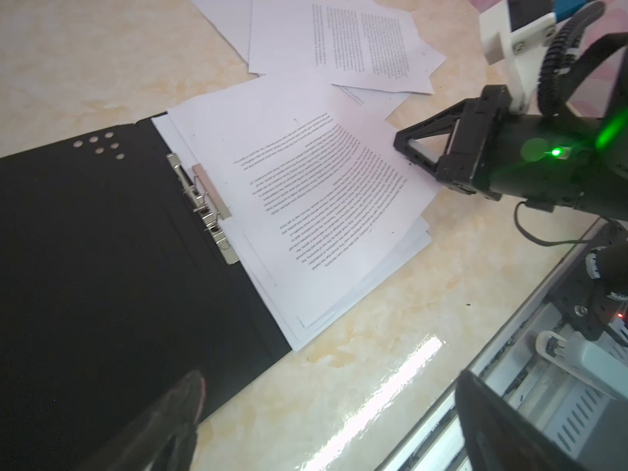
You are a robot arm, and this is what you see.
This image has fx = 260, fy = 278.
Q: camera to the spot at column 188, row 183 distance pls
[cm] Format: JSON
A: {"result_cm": 30.3}
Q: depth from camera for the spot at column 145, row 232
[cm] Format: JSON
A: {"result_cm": 27.8}
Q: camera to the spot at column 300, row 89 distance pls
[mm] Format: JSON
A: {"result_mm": 384}
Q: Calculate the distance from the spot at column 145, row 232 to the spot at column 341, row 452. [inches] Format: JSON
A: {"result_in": 10.8}
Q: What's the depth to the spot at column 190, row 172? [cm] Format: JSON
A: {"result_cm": 30.9}
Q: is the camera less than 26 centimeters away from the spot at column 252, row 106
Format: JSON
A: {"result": false}
